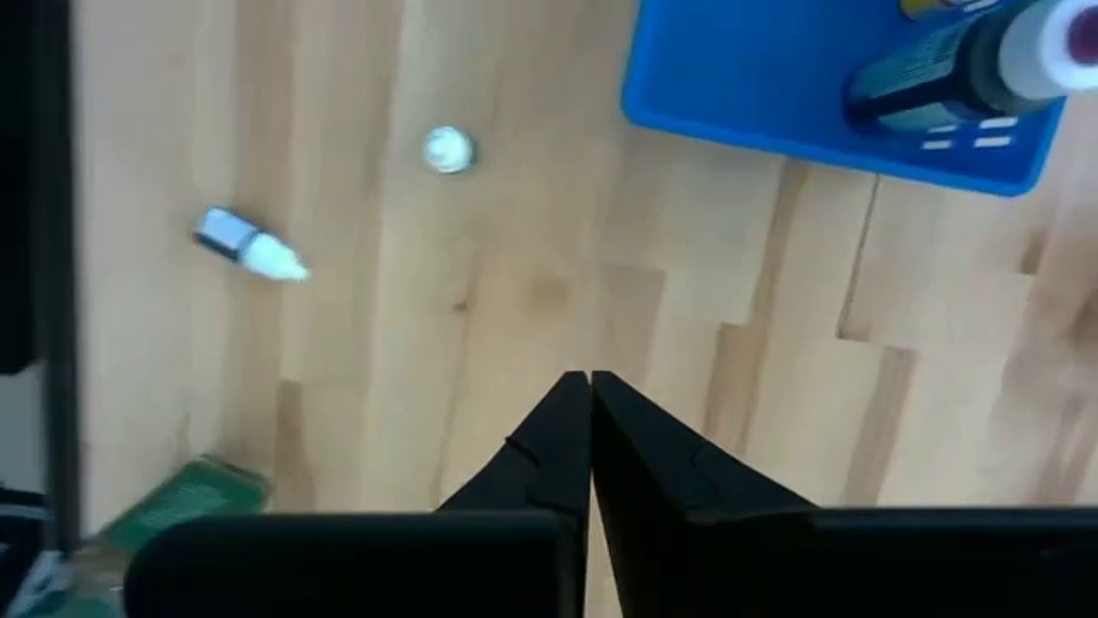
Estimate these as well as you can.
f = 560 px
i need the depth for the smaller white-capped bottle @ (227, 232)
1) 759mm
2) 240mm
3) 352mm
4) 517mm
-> 2
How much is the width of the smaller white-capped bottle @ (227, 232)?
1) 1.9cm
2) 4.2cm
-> 1
